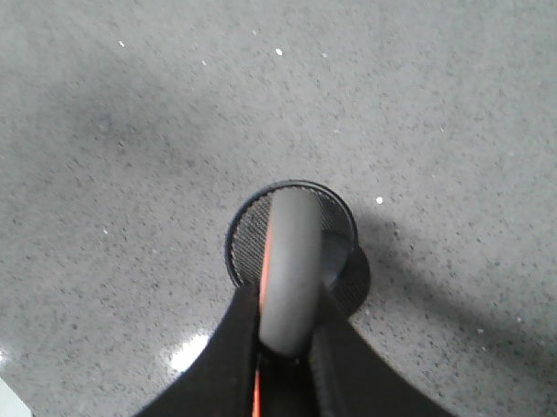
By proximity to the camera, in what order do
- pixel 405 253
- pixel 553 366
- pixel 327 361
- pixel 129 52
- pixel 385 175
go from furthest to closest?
pixel 129 52 > pixel 385 175 > pixel 405 253 > pixel 553 366 > pixel 327 361

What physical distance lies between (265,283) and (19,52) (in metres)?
0.679

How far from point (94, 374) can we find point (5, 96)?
399mm

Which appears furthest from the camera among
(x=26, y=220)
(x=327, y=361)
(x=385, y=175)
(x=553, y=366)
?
(x=26, y=220)

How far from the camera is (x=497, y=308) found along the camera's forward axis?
0.333 metres

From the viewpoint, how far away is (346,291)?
32.3 centimetres

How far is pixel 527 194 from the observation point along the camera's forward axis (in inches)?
14.05

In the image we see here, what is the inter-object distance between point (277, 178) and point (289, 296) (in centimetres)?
34.5

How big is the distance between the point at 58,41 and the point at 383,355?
0.568 metres

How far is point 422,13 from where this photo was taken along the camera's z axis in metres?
0.454

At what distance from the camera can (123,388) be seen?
1.288 feet

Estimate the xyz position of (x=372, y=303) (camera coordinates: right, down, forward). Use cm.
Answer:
(7.5, 7.5, 35.9)

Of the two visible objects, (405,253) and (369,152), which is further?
(369,152)

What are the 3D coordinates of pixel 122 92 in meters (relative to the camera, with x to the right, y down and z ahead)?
(-0.184, -0.138, 0.533)

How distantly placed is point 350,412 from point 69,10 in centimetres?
71.0

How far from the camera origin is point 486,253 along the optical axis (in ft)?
1.144

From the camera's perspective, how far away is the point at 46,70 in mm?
590

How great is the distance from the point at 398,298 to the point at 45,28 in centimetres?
59.3

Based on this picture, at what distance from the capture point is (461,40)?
428 millimetres

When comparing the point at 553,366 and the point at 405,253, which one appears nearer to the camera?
the point at 553,366

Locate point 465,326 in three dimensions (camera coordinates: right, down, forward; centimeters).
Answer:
(13.7, 8.6, 33.4)

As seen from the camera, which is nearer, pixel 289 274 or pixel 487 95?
pixel 289 274

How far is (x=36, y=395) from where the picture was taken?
0.414 m
